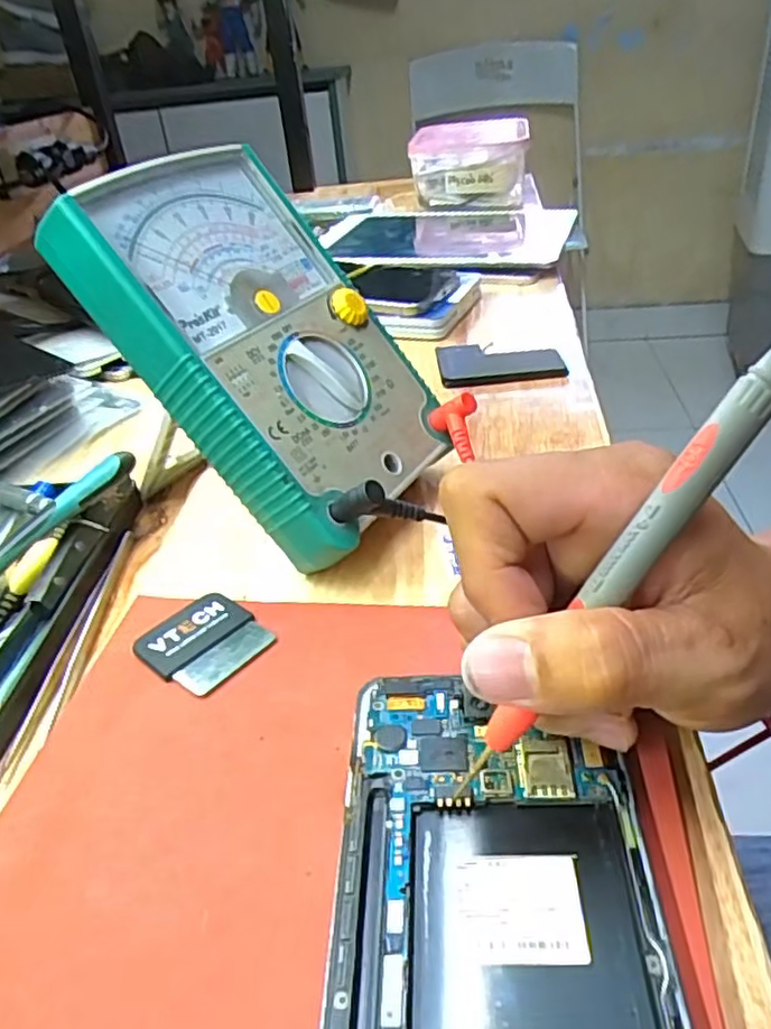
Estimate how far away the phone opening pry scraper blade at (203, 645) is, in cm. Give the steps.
Opposite edges: (161, 679), (248, 610)
Physical size ≈ 4.1 cm
Size in pixels = √((248 − 161)² + (679 − 610)²) = 111 px
Focal length ≈ 730 px
Depth = focal length × physical size / size in pixels = 730 × 4.1 / 111 = 27.0 cm
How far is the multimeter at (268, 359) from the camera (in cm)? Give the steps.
Opposite edges: (78, 185), (360, 540)
Physical size ≈ 19.0 cm
Size in pixels = √((360 − 78)² + (540 − 185)²) = 453 px
Depth = focal length × physical size / size in pixels = 730 × 19.0 / 453 = 30.6 cm
